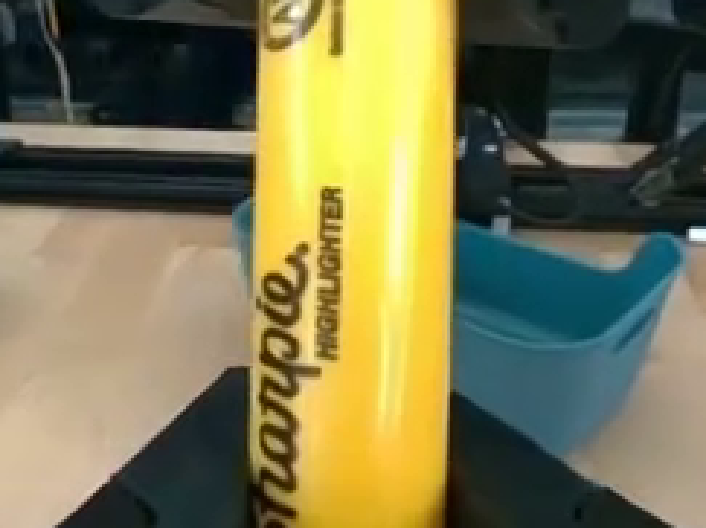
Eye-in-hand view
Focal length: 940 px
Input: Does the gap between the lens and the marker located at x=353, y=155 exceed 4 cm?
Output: Yes.
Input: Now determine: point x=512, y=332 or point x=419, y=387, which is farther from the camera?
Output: Point x=512, y=332.
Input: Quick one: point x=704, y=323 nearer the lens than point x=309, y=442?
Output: No.
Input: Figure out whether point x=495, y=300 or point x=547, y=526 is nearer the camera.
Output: Point x=547, y=526.
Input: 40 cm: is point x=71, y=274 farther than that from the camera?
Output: Yes.
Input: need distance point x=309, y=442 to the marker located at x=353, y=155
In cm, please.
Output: Around 2.5 cm.
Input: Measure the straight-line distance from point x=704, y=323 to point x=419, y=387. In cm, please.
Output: Around 53.9 cm.
